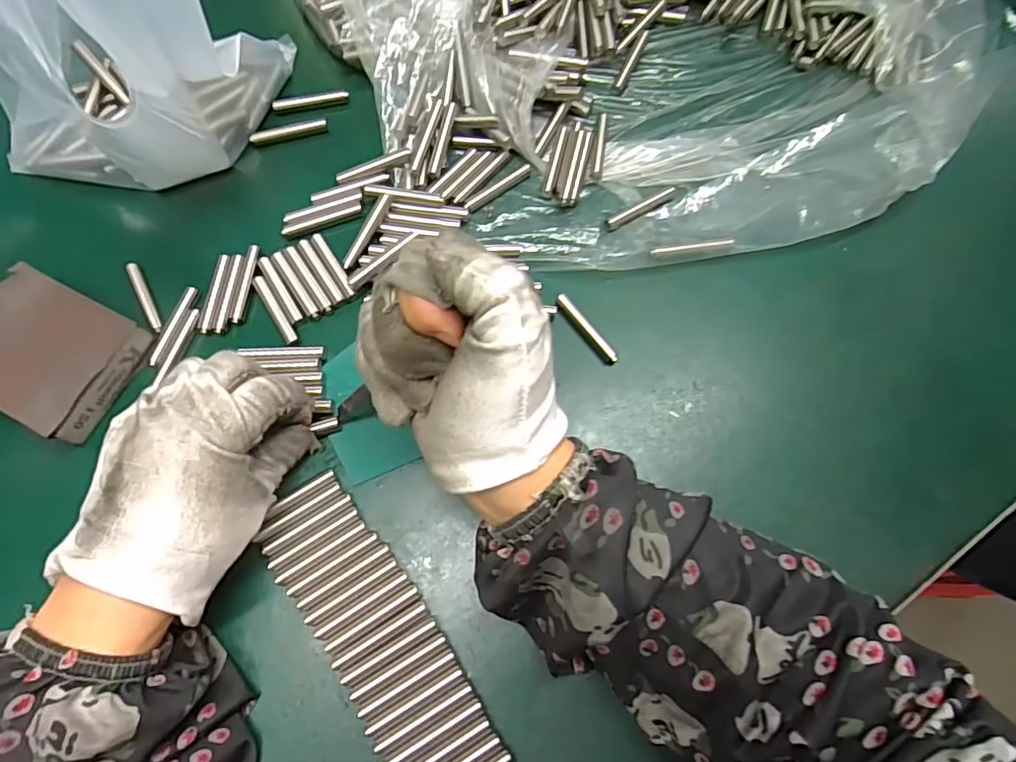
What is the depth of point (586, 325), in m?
0.308
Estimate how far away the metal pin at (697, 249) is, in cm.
32.3
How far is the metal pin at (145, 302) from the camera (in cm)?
31.9
